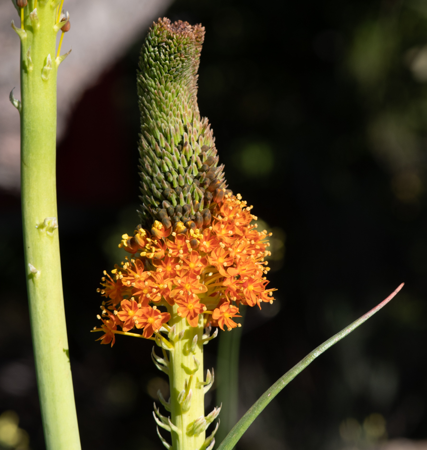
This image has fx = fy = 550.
How wide is the thick green stem at pixel 179,383 where the fingers would close on it, in inches?
0.5 inches

From the camera, how far is the thick green stem at pixel 179,383, in inches?
7.6 inches

